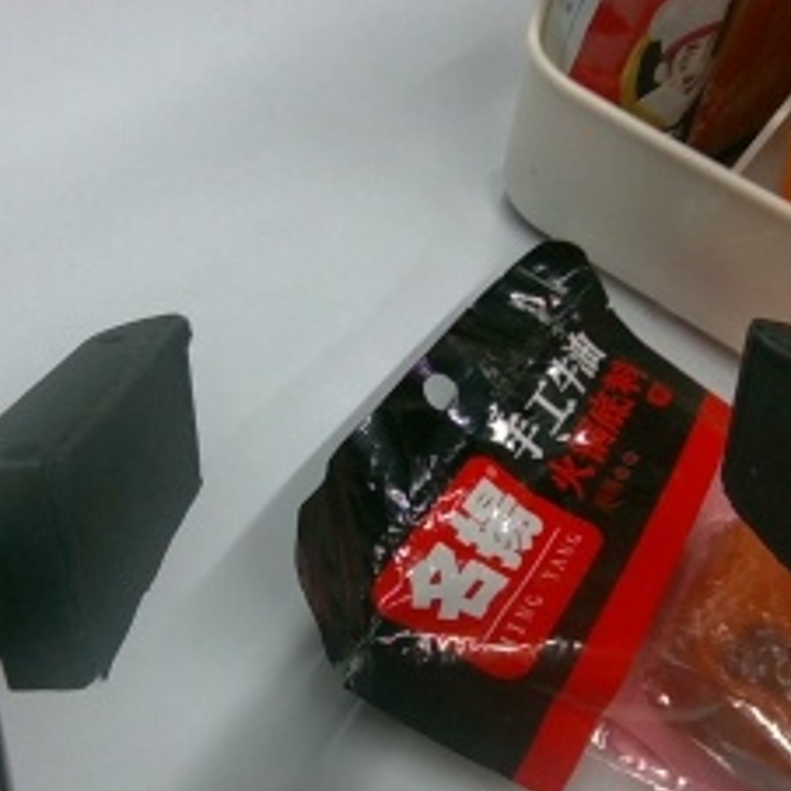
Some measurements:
(1) Planning a pinch grasp: is the red-and-black packet narrower than the 2.8 cm finger gap? Return a boolean.
Solution: false
(2) What depth would a depth sensor at the camera report for the red-and-black packet?
Solution: 15.2 cm or so.
